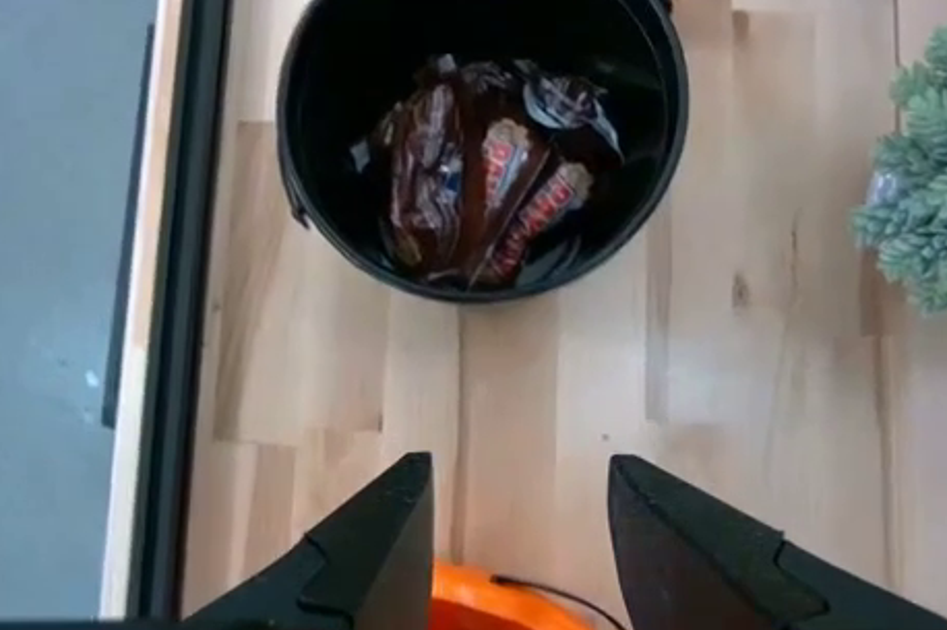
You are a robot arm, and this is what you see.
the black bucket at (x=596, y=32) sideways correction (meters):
right: 0.043
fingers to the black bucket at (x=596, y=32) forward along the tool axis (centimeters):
20.3
